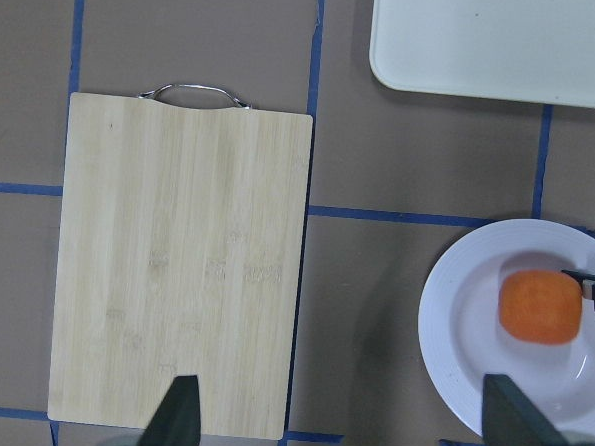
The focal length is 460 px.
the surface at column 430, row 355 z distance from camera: 0.465m
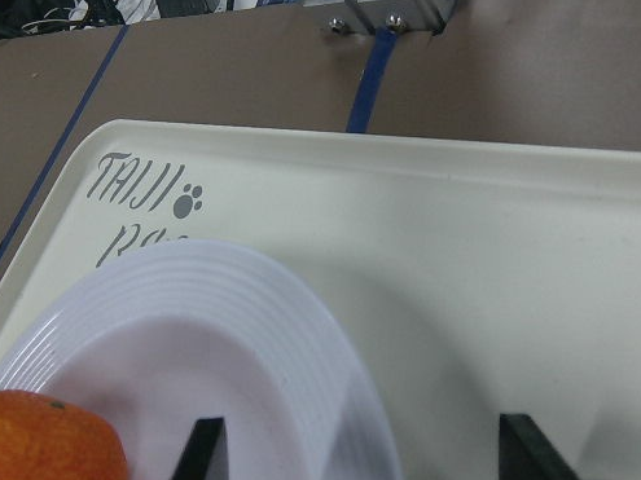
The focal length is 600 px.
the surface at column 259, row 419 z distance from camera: 0.203m
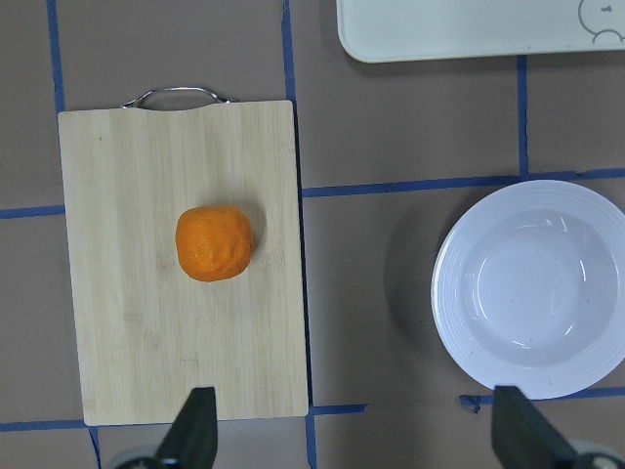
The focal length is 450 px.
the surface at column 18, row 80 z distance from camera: 0.468m
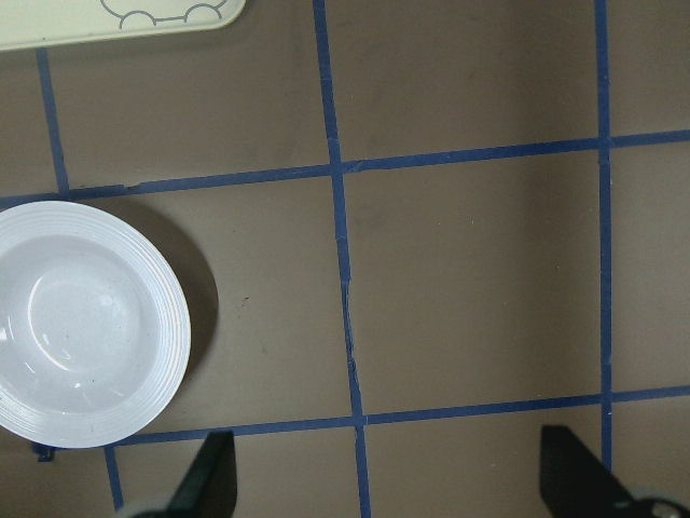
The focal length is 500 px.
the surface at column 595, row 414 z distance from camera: 0.482m
